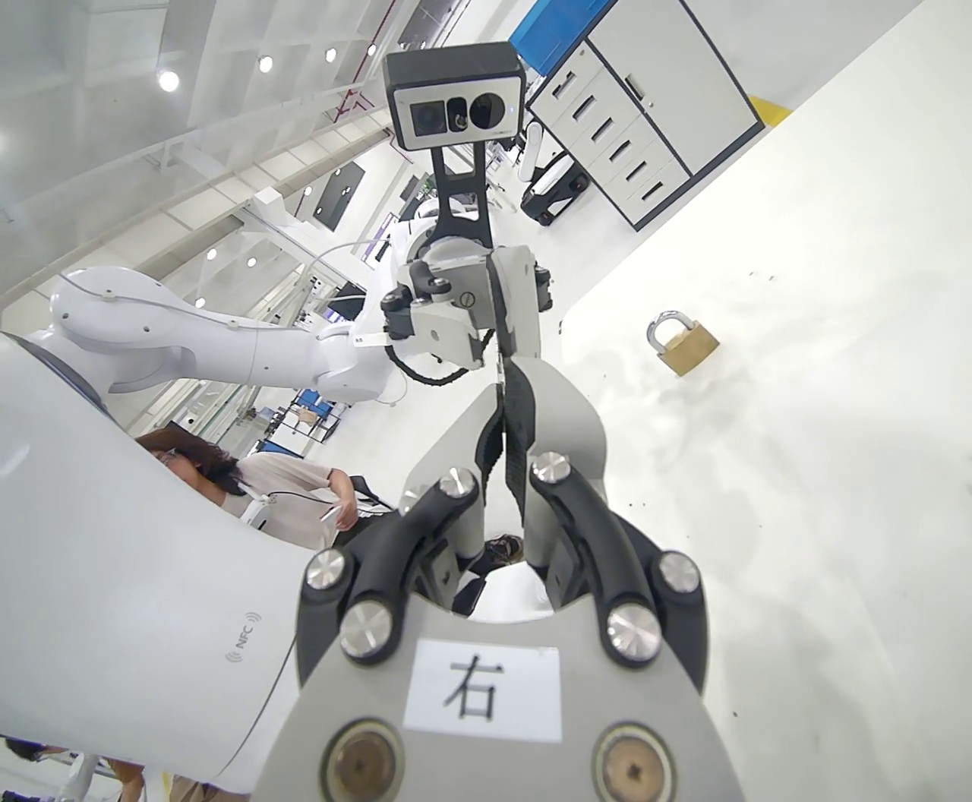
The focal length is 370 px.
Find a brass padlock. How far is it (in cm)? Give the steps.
Pixel: (693, 343)
Opposite edges: (661, 358), (697, 321)
Size in pixels = √((697 - 661)² + (358 - 321)²) = 52 px
True size ≈ 4.2 cm
Depth = focal length · true size / size in pixels = 370 · 4.2 / 52 = 29.9 cm
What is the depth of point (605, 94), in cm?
155.0
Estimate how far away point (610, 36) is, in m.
1.399
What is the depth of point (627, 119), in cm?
161.4
